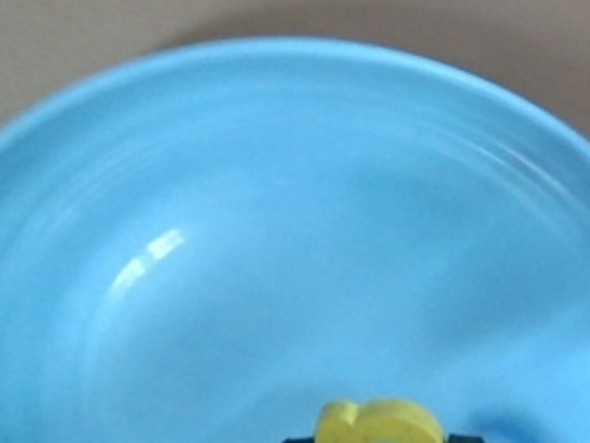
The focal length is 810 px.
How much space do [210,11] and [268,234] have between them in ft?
0.173

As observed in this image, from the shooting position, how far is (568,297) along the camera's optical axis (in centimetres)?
18.7

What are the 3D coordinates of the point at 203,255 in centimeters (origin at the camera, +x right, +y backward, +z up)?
(-2.1, -19.7, -0.8)

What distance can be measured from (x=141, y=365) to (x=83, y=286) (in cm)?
2.4

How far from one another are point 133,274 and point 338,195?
2.08 inches

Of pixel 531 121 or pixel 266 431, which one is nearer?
pixel 531 121

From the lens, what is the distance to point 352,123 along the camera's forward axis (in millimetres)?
180

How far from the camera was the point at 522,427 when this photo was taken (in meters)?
0.201

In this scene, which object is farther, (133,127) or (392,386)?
(392,386)

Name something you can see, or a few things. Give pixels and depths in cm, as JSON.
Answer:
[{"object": "blue plate", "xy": [11, 294], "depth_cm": 20.1}]

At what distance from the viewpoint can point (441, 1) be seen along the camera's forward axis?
6.88 inches

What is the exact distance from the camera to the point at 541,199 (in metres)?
0.179

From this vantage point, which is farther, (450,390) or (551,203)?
(450,390)

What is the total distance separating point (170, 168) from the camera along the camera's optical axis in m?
0.189

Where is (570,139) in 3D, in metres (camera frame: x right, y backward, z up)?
(0.056, -0.157, 0.017)

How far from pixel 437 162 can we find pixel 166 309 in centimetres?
7.5

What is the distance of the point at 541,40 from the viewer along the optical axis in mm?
175

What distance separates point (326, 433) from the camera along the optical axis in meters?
0.149
